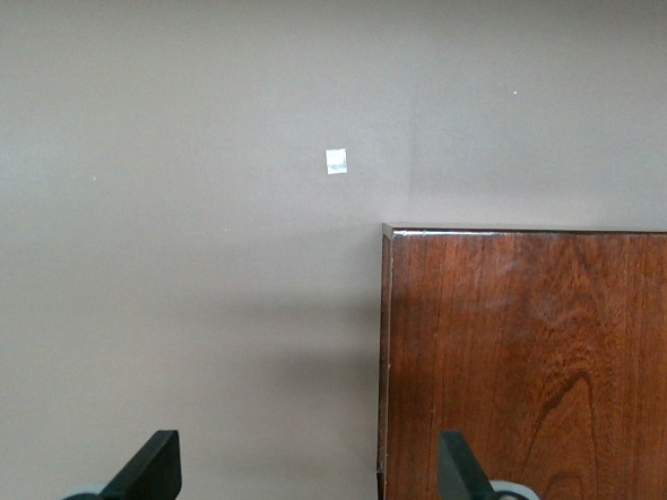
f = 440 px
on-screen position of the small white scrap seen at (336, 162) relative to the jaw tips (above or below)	Above
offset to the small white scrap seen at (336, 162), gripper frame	Right: 1 cm, up: 17 cm, forward: 40 cm
